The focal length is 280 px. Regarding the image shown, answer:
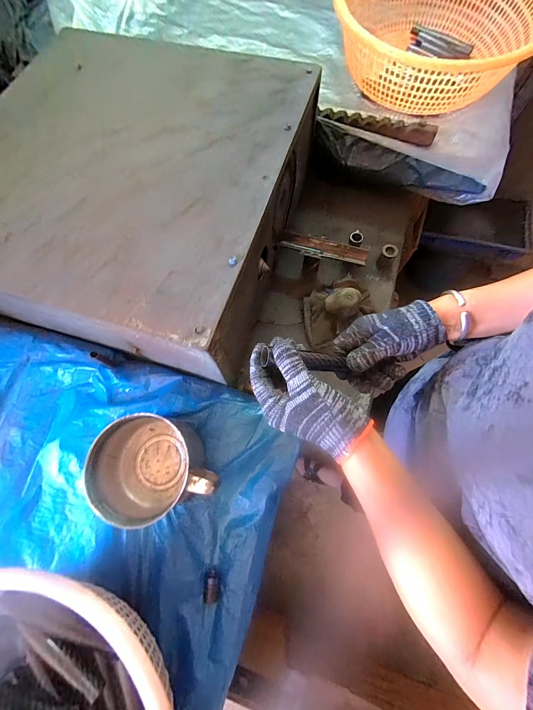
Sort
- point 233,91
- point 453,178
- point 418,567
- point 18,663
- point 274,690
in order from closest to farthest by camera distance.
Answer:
point 418,567, point 18,663, point 233,91, point 453,178, point 274,690

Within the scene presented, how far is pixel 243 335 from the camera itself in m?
0.57

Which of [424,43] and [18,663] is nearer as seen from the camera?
[18,663]

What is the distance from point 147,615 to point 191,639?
0.223 feet

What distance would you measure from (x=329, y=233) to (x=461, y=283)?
113.5 cm

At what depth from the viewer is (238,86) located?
0.48 metres

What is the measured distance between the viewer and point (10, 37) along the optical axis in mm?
721

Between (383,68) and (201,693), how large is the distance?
3.400 feet

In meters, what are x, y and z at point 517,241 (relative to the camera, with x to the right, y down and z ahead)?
(1.108, -0.502, 1.237)

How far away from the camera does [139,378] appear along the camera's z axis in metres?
0.47

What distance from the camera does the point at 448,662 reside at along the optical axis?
0.772 ft

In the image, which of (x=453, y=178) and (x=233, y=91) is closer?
(x=233, y=91)

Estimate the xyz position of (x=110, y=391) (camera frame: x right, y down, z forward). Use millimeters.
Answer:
(-264, 62, 476)

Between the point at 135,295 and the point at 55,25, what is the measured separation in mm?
835

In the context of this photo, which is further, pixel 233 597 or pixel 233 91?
pixel 233 91

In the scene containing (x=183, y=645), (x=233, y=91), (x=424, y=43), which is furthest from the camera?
(x=424, y=43)

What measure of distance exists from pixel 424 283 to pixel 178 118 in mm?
1352

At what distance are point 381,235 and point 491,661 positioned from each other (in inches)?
26.83

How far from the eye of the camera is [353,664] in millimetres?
914

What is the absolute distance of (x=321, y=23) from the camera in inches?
26.41

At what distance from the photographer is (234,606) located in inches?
15.53

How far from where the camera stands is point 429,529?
0.26 metres

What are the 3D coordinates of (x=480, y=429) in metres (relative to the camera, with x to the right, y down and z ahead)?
(0.179, 0.062, 0.233)
